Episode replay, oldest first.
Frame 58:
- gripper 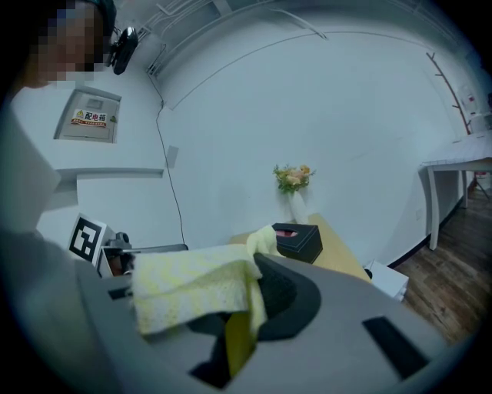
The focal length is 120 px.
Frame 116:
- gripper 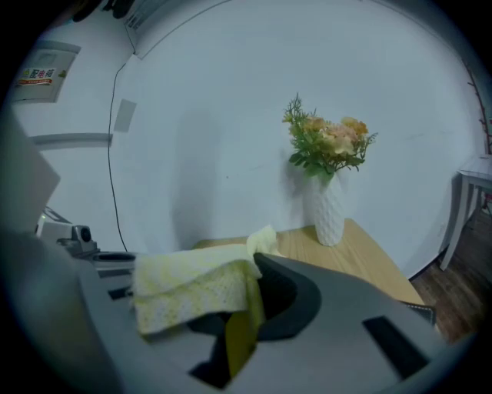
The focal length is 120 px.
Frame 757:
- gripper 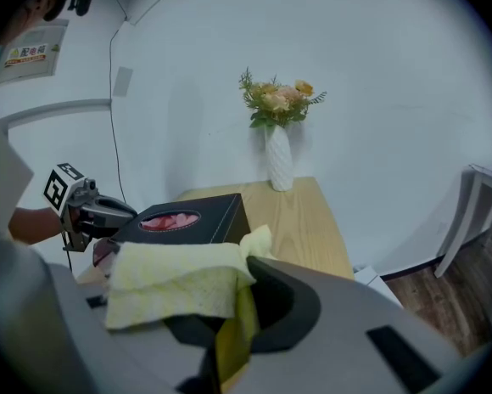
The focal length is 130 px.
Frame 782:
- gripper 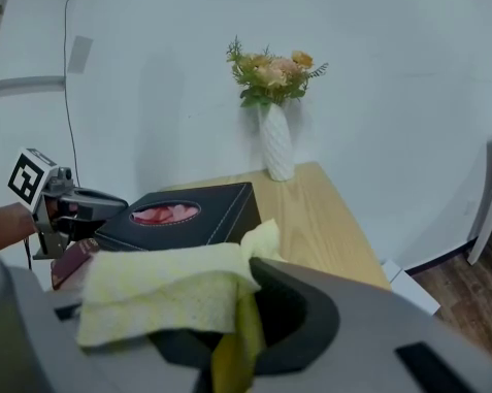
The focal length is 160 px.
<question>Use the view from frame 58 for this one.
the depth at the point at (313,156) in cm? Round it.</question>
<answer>Close to 62 cm.</answer>
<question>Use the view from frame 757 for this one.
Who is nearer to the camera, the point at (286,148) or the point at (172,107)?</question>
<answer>The point at (286,148) is closest.</answer>
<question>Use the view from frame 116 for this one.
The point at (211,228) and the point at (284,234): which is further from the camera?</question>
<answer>the point at (211,228)</answer>
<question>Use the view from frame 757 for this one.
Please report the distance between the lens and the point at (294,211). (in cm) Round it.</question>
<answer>Its depth is about 28 cm.</answer>
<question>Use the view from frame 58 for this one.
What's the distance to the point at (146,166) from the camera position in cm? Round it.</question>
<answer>Depth: 72 cm.</answer>
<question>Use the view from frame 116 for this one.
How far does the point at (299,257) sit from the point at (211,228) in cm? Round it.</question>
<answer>Roughly 35 cm in a straight line.</answer>
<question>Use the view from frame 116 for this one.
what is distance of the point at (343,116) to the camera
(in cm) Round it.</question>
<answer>Looks like 26 cm.</answer>
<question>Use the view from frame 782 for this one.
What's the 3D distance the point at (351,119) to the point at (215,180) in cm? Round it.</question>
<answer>My estimate is 48 cm.</answer>
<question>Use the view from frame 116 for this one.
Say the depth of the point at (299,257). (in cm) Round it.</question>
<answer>Roughly 26 cm.</answer>
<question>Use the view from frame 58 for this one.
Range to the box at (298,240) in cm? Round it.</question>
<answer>Somewhere near 31 cm.</answer>
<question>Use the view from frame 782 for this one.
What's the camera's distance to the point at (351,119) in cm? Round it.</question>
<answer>It's 37 cm away.</answer>
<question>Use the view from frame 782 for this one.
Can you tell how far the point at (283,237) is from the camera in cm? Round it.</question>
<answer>Roughly 23 cm from the viewpoint.</answer>
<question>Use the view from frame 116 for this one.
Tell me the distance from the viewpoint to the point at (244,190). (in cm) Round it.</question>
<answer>Looks like 39 cm.</answer>
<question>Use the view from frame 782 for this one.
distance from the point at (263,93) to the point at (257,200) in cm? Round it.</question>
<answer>About 23 cm.</answer>
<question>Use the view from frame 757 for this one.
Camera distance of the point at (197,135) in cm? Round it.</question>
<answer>About 51 cm from the camera.</answer>
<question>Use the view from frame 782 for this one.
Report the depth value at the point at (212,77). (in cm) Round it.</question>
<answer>The camera is 40 cm from the point at (212,77).</answer>
